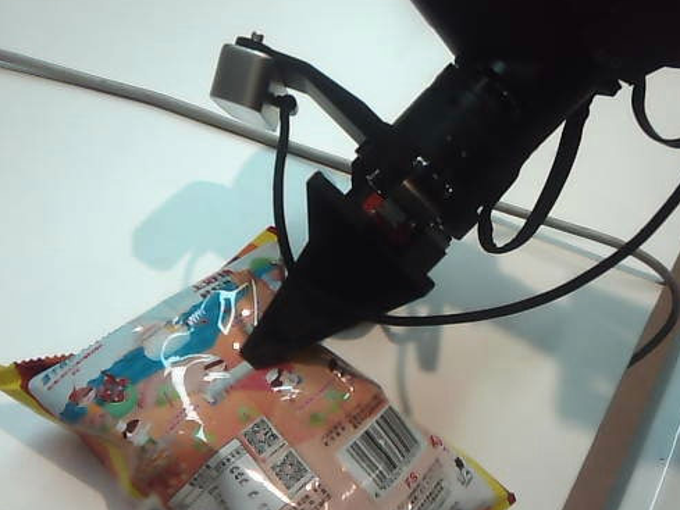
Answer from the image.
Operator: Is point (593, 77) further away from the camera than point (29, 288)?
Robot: no
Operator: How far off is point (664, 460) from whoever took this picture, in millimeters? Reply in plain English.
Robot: Close to 369 millimetres.
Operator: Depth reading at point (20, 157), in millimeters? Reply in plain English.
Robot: Estimated at 364 millimetres.
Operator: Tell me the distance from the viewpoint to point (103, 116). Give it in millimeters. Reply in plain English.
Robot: Its depth is about 396 millimetres.
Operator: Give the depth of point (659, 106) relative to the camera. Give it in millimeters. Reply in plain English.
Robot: 568 millimetres.
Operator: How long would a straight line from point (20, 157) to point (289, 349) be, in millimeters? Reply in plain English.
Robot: ~212 millimetres
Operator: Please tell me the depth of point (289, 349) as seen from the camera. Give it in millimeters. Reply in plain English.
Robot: It's roughly 257 millimetres from the lens.
